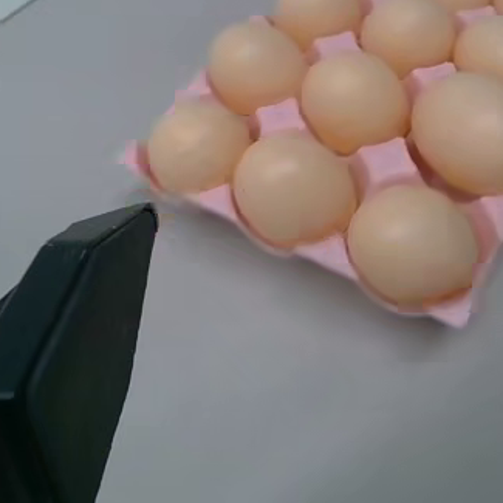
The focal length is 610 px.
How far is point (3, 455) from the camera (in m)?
0.06
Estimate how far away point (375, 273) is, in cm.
18.6
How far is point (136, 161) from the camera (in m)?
0.22
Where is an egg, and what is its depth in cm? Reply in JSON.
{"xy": [410, 239], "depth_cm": 18.3}
